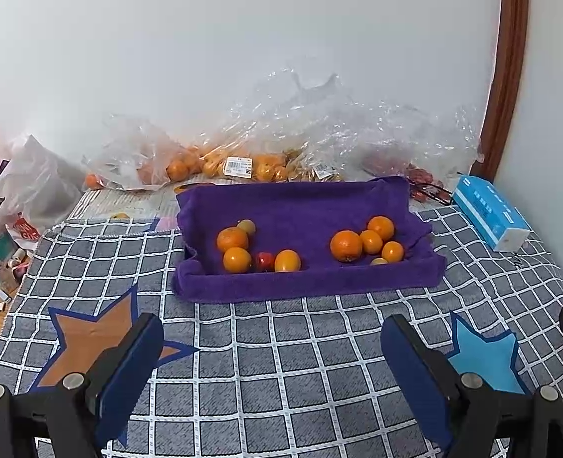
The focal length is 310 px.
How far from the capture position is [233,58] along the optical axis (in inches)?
21.11

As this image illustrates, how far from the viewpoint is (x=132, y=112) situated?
1.861 feet

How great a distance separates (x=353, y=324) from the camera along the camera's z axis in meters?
0.330

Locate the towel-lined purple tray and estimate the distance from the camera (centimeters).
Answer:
(307, 282), 34.9 centimeters

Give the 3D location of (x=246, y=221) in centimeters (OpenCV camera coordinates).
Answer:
(-5.0, -1.1, 43.2)

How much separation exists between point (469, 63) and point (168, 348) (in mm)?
832

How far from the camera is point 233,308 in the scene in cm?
33.8

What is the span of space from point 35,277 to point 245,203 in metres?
0.357

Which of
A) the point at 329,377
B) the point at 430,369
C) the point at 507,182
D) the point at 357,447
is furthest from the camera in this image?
the point at 507,182

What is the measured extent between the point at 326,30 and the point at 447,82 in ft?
1.042

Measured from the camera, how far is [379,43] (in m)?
0.541

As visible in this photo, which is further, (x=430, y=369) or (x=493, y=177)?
(x=493, y=177)

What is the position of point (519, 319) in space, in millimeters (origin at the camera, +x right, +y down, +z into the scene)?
(337, 124, 321)

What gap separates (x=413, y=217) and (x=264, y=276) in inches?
10.11

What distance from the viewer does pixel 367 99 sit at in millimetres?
614

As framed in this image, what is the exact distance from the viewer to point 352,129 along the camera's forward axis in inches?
21.08

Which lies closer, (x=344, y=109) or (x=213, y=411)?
(x=213, y=411)

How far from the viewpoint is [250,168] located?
561 millimetres

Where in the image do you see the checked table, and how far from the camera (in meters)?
(278,387), 0.264 meters
